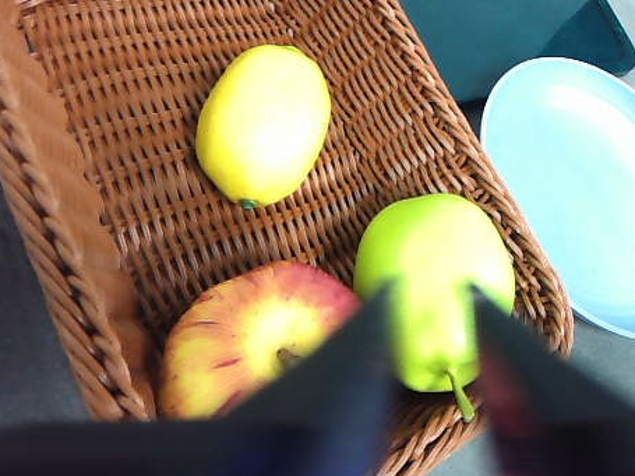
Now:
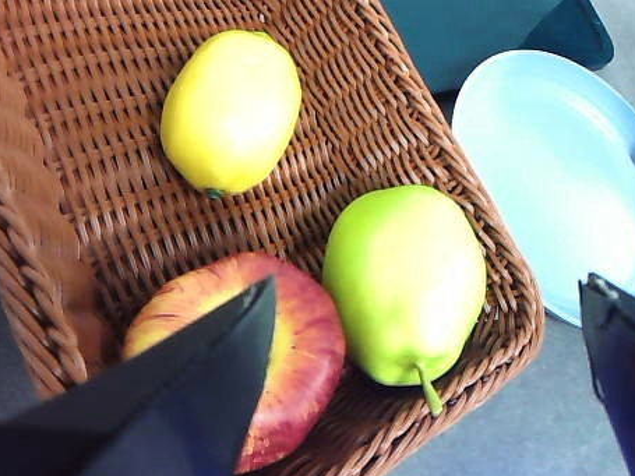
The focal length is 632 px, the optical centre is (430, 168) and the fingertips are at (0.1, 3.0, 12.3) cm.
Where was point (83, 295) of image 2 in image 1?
[123, 303]
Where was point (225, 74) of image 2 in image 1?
[257, 88]
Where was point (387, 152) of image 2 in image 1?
[414, 161]
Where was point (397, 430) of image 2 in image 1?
[429, 436]
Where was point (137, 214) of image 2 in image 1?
[174, 224]
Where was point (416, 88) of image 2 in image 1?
[442, 98]
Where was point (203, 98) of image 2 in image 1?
[236, 111]
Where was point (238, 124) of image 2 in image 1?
[271, 136]
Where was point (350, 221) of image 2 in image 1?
[380, 229]
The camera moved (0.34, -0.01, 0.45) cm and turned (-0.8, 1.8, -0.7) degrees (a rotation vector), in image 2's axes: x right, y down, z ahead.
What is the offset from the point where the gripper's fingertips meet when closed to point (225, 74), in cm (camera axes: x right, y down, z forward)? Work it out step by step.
In image 1: (257, 88)
Lens distortion: small
Without the rotation = (257, 88) rotated by (0.8, -1.8, 0.7) degrees = (236, 76)
Disparity in x = 236 - 225 = 11 px
Pixels from centre = 236 - 430 = -194 px
Depth = (focal length × move right - pixels from centre × move ahead) / disparity = (632 × 0.34 - (-194) × 0.45) / 11 = (214.88 - (-87.3)) / 11 = 302.18 / 11 = 27.5 cm
Right of the camera = (x - centre x) × depth / focal length = (225 - 430) × 27.5 / 632 = -8.9 cm
Down from the camera = (y - centre y) × depth / focal length = (74 - 168) × 27.5 / 632 = -4.1 cm
From the fingertips = (right, down, depth) - fingertips = (-8.9, -4.1, 27.5) - (0.1, 3.0, 12.3) = (-9.0, -7.1, 15.2) cm
Is that point where the fingertips would close? no
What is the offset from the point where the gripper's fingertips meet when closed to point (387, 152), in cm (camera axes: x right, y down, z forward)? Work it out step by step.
In image 1: (414, 161)
Lens distortion: small
Without the rotation = (414, 161) rotated by (0.8, -1.8, 0.7) degrees = (394, 152)
Disparity in x = 394 - 387 = 7 px, too small to triangulate
Depth by eye ≈ 32.0 cm
Right of the camera = (x - centre x) × depth / focal length = (387 - 430) × 32.0 / 632 = -2.2 cm
Down from the camera = (y - centre y) × depth / focal length = (152 - 168) × 32.0 / 632 = -0.8 cm
From the fingertips = (right, down, depth) - fingertips = (-2.2, -0.8, 32.0) - (0.1, 3.0, 12.3) = (-2.3, -3.8, 19.7) cm
Is that point where the fingertips would close? no
